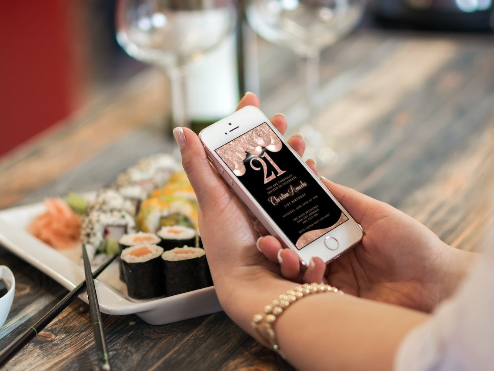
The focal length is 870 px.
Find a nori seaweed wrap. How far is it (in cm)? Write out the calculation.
Position in the image: (143, 271)
Opposite edges: (139, 245), (147, 298)
Apparent size = √((147 − 139)² + (298 − 245)²) = 54 px
Real size ≈ 3.7 cm
Distance = focal length × real size / apparent size = 870 × 3.7 / 54 = 59.6 cm
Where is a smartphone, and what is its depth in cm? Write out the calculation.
Position in the image: (279, 186)
Opposite edges: (217, 121), (342, 253)
Apparent size = √((342 − 217)² + (253 − 121)²) = 182 px
Real size ≈ 12.1 cm
Distance = focal length × real size / apparent size = 870 × 12.1 / 182 = 57.8 cm
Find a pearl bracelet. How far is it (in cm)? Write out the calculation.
Position in the image: (282, 307)
Opposite edges: (258, 332), (323, 283)
Apparent size = √((323 − 258)² + (332 − 283)²) = 81 px
Real size ≈ 4.9 cm
Distance = focal length × real size / apparent size = 870 × 4.9 / 81 = 52.6 cm
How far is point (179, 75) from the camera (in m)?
0.870
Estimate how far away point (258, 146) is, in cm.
59.2
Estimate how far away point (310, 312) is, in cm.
50.6
